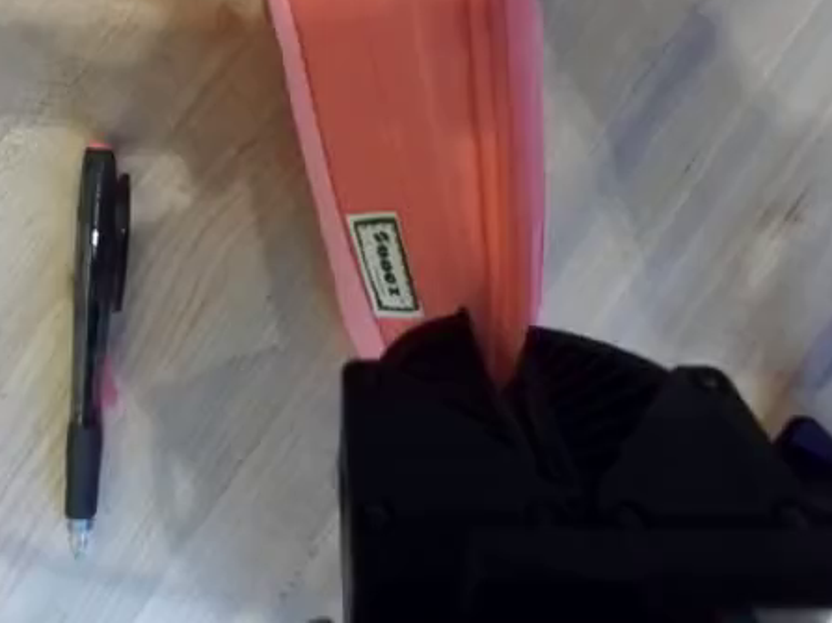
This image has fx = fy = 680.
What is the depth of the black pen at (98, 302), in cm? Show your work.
Actual size ≈ 13.6 cm
Opposite edges: (88, 533), (106, 146)
Size in pixels = sqrt((106 - 88)^2 + (533 - 146)^2) = 387 px
Distance = focal length * actual size / size in pixels = 680 * 13.6 / 387 = 23.9 cm
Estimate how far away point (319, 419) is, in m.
0.27
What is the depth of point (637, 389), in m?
0.13
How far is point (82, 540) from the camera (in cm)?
24.6
